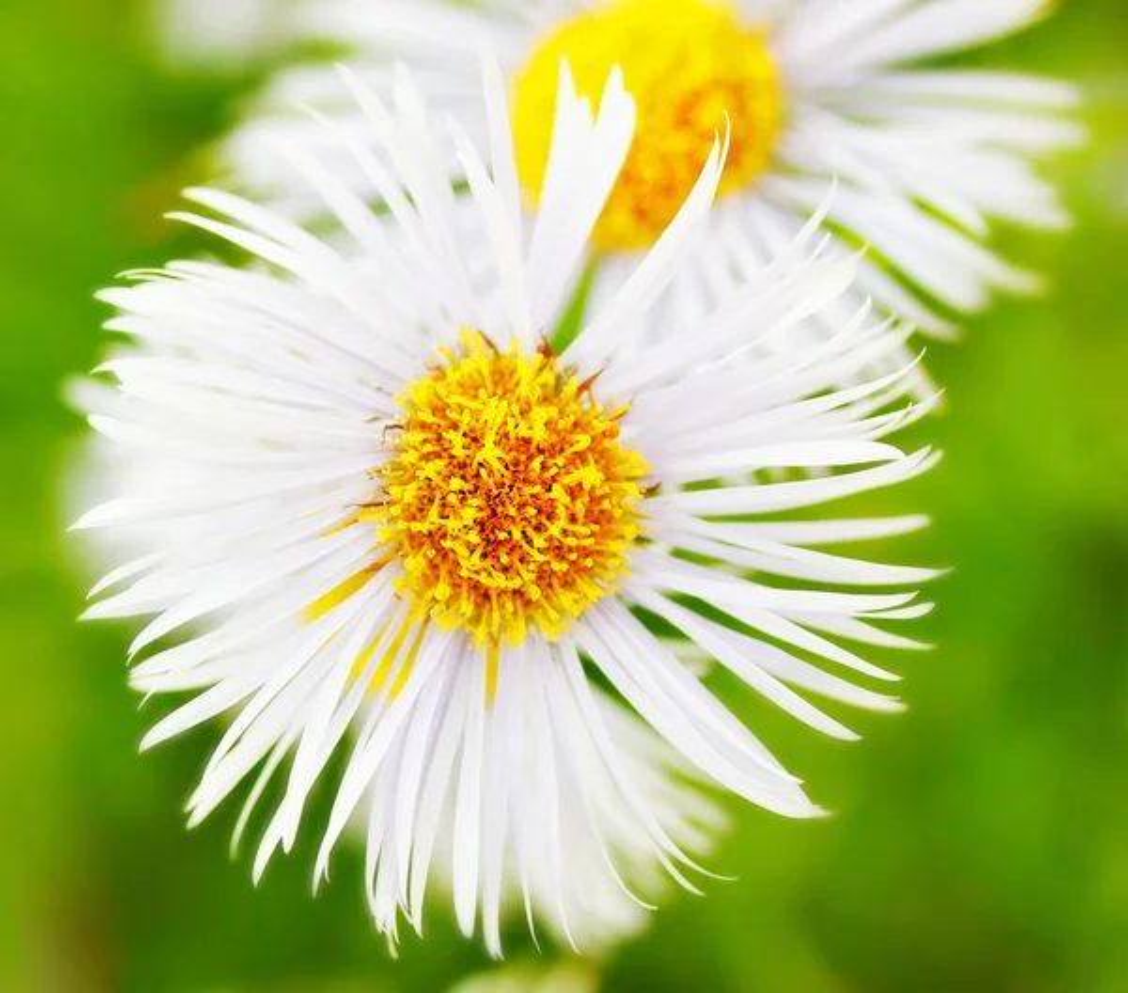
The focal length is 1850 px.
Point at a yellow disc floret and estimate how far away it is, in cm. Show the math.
Pixel: (508, 495)
Opposite edges: (482, 337), (519, 638)
Apparent span = sqrt((519 - 482)**2 + (638 - 337)**2) = 303 px
Physical span ~ 1.2 cm
Depth = focal length * physical span / apparent span = 1850 * 1.2 / 303 = 7.3 cm
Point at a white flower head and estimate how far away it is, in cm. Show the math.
Pixel: (493, 516)
Opposite edges: (109, 298), (892, 704)
Apparent span = sqrt((892 - 109)**2 + (704 - 298)**2) = 882 px
Physical span ~ 3.5 cm
Depth = focal length * physical span / apparent span = 1850 * 3.5 / 882 = 7.3 cm
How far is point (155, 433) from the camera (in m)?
0.069
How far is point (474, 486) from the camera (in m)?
0.074
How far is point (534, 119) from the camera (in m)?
0.083
